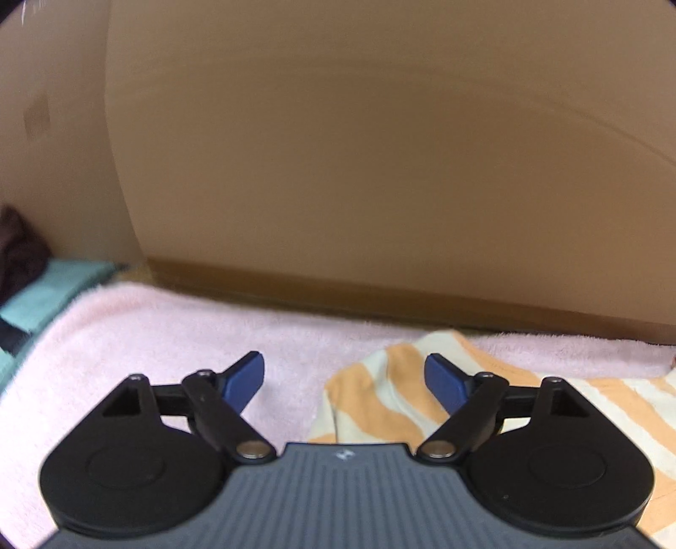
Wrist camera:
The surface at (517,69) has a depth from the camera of 5 inches.
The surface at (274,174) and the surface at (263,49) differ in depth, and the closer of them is the surface at (263,49).
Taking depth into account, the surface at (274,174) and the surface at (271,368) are 4 inches apart.
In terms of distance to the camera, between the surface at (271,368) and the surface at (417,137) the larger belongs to the surface at (271,368).
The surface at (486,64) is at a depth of 5 inches.
